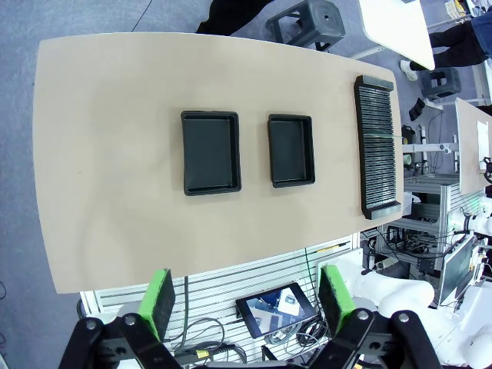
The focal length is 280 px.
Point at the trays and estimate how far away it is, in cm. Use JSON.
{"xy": [210, 151], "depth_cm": 65.2}
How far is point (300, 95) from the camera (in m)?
0.751
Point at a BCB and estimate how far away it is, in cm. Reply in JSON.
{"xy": [380, 137], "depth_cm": 88.5}
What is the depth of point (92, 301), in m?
0.671
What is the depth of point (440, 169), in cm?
281.6
